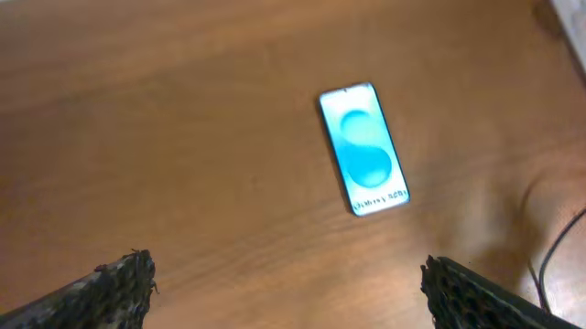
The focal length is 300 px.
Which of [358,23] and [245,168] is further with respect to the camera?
[358,23]

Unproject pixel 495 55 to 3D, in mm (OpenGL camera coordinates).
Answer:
(286, 156, -417)

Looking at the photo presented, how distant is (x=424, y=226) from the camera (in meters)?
0.370

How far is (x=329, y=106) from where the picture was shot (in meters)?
0.379

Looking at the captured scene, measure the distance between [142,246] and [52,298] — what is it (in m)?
0.313

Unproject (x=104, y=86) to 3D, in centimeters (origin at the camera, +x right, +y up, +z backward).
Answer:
(-23.6, 9.9, -36.9)

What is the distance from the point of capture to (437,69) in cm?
40.6

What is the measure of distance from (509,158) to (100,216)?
1.707ft

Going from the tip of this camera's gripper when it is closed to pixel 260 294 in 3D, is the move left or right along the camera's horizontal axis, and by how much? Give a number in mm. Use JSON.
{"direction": "left", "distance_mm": 37}

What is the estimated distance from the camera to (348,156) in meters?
0.370

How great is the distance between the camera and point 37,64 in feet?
1.203

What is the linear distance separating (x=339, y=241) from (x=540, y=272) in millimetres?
260

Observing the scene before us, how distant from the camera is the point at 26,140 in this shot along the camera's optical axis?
35.1cm

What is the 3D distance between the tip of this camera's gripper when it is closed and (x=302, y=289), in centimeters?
27.6

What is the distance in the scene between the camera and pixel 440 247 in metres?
0.367

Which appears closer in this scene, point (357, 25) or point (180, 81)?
point (180, 81)

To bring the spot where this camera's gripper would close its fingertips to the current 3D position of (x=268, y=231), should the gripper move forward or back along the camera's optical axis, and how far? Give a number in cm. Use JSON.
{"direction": "forward", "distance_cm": 26.0}

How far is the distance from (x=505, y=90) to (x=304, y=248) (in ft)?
1.152

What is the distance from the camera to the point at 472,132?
0.395 m

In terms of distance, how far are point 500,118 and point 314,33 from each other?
27.8 centimetres

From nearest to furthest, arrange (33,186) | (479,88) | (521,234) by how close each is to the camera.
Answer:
(33,186)
(521,234)
(479,88)

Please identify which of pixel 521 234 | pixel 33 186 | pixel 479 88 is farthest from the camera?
pixel 479 88

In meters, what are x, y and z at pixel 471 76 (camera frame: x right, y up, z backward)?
(0.246, 0.123, -0.409)

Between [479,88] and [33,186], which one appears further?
[479,88]

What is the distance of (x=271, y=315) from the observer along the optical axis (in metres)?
0.340

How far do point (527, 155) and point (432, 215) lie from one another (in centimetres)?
16.1

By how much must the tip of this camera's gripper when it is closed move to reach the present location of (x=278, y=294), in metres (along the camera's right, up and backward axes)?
(-0.016, -0.117, -0.249)
